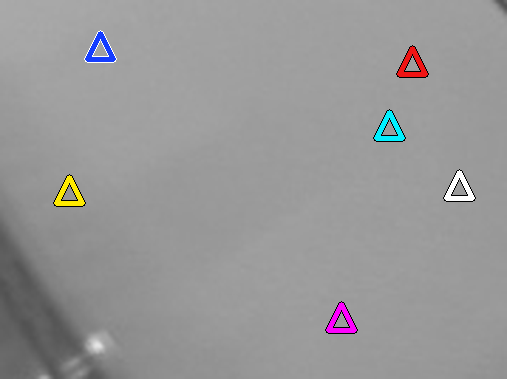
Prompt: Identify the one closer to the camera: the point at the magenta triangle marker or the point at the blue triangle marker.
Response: point at the magenta triangle marker

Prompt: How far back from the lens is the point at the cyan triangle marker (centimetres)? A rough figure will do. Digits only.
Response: 28

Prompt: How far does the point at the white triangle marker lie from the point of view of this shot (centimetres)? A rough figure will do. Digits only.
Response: 28

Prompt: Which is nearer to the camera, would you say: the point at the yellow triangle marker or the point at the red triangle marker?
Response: point at the yellow triangle marker

